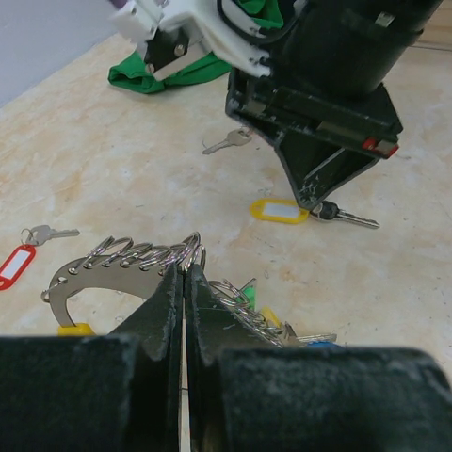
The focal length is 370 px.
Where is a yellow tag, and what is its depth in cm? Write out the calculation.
Pixel: (284, 211)
Edges: (250, 206), (308, 214)
Size in the image = √((308 - 250)² + (214 - 206)²) = 59 px
Physical size ≈ 4.9 cm
Depth = focal length × physical size / size in the image = 370 × 4.9 / 59 = 30.7 cm
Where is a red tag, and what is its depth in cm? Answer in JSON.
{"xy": [24, 253], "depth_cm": 33.7}
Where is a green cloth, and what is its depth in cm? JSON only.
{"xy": [129, 75], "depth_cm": 47.4}
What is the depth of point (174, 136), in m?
0.412
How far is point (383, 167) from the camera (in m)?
0.322
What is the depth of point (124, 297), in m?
0.289
